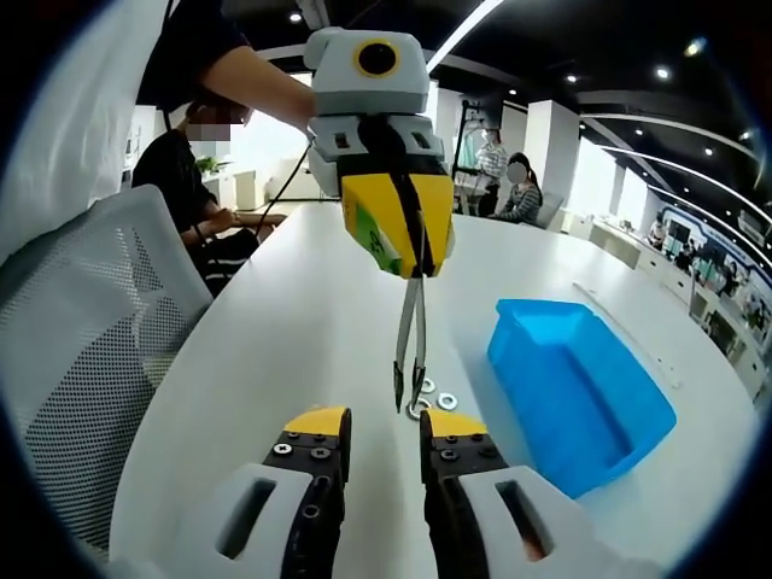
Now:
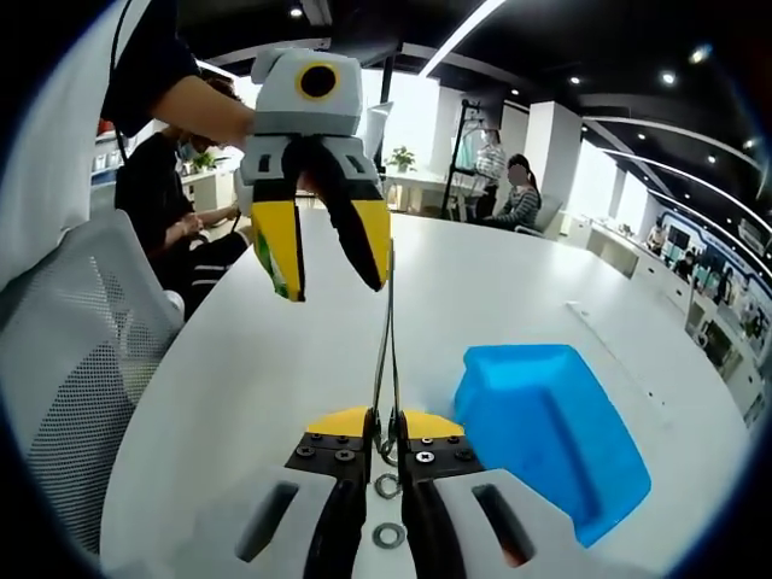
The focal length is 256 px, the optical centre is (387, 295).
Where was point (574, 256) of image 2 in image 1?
[579, 245]
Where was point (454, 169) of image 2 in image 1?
[456, 168]
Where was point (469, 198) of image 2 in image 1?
[472, 197]
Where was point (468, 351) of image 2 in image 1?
[499, 302]
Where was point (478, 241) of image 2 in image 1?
[487, 233]
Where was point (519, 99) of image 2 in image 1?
[517, 99]
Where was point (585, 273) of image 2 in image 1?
[590, 260]
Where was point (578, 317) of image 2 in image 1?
[586, 294]
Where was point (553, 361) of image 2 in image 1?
[571, 317]
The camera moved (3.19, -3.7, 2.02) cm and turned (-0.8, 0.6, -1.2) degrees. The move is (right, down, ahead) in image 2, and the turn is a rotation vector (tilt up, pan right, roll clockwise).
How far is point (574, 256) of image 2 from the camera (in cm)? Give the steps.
In image 1: (579, 245)
Lens distortion: too large to triangulate
Depth by eye ≈ 68.5 cm
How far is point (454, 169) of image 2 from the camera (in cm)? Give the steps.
In image 1: (456, 168)
Lens distortion: too large to triangulate
Depth by eye ≈ 167.8 cm
